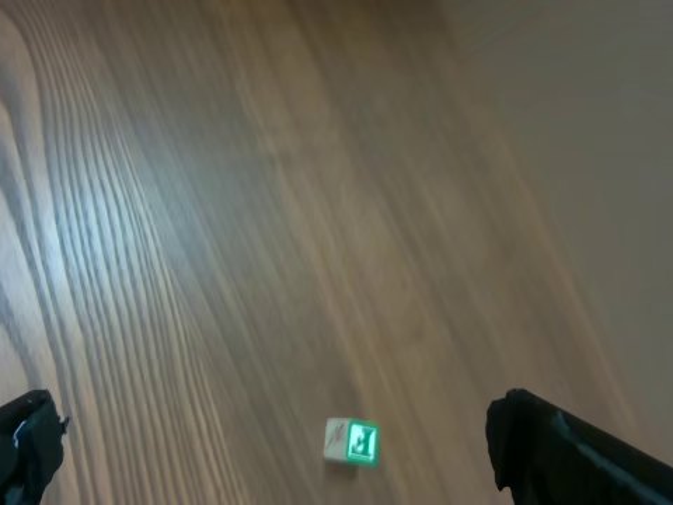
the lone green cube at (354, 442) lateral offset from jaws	0.06 m to the right
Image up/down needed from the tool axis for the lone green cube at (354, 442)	down
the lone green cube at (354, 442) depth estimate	0.34 m
